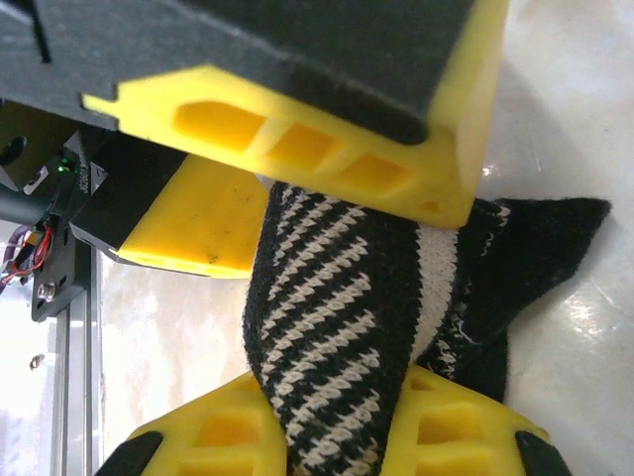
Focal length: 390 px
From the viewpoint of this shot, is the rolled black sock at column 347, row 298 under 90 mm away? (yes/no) yes
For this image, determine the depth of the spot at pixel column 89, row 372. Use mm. 227 mm
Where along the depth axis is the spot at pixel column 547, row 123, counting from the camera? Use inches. 4.1 in
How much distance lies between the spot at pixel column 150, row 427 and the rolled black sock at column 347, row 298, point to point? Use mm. 40 mm
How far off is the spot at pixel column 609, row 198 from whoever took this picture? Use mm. 91 mm
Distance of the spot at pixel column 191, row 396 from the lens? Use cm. 16.6 cm
